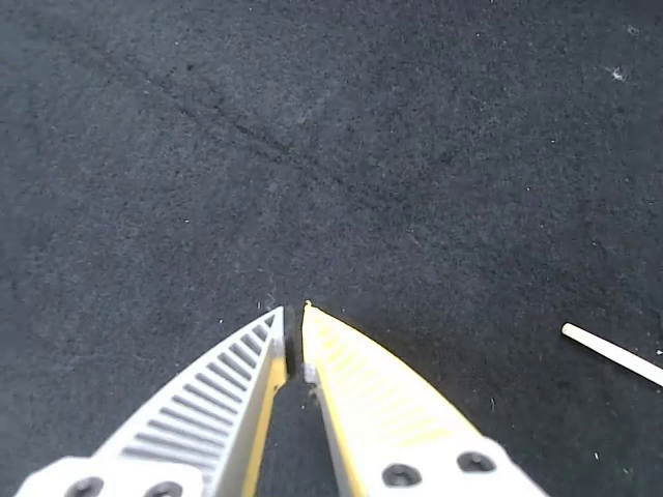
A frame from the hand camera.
Query: Please tell me the depth of the point at column 361, row 386 as seen from the camera.
A: 10.1cm B: 6.1cm
Result: A
Query: Guess how far the point at column 459, row 386 is from the lens.
A: 36.6cm B: 8.2cm C: 17.4cm D: 3.9cm
Result: C
Query: the depth at the point at column 221, row 289?
A: 34.0cm B: 17.3cm
Result: B
Query: Tell me how far it is between the point at column 221, row 289 and the point at column 644, row 372.
A: 53.7cm B: 29.8cm C: 16.6cm D: 9.2cm
Result: C
Query: how far apart the point at column 361, row 386 and the point at column 419, row 300
A: 8.5cm B: 4.4cm
Result: A
Query: How far away does the point at column 77, row 375 sit from the point where this was shot?
A: 6.8cm B: 16.0cm C: 24.5cm D: 10.4cm
Result: B
